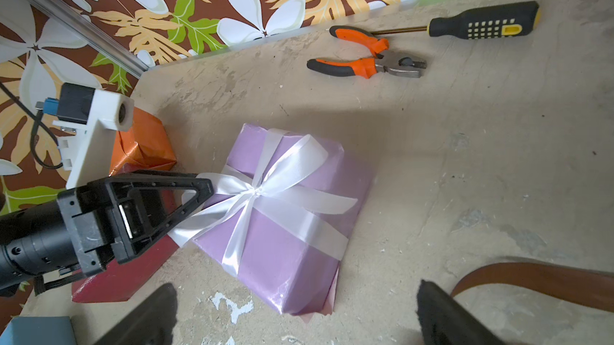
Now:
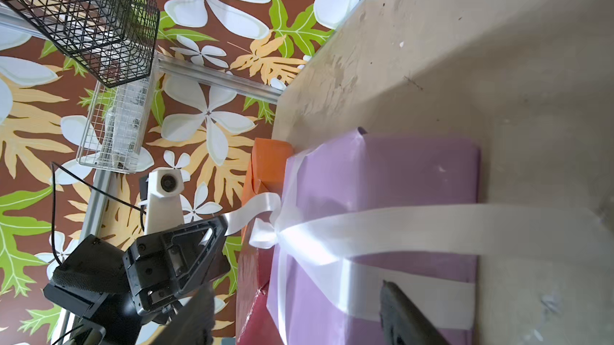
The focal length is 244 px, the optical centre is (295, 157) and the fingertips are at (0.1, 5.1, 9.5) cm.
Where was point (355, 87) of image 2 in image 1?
[244, 98]
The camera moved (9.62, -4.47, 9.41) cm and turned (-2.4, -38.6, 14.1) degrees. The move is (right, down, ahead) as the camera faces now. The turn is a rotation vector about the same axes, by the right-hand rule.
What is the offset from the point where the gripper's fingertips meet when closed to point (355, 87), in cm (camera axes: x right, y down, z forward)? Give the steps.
In image 1: (244, 98)
Lens distortion: small
Corrected for the turn = (244, 98) rotated by (2.4, 38.6, -14.1) degrees = (400, 75)
Parallax in x = 400 − 355 = 45 px
Pixels from centre = 400 − 295 = 105 px
Depth = (focal length × move right − pixels from centre × move ahead) ÷ parallax = (244 × 9.62 − 105 × 9.41) ÷ 45 = (2347.28 − 988.05) ÷ 45 = 1359.23 ÷ 45 = 30.2 cm
Right of the camera ≈ 7.4 cm
Down from the camera ≈ -8.2 cm
Offset = (right, down, depth) − fingertips = (7.4, -8.2, 30.2) − (0.1, 5.1, 9.5) = (7.3, -13.3, 20.7) cm
Between the fingers? no
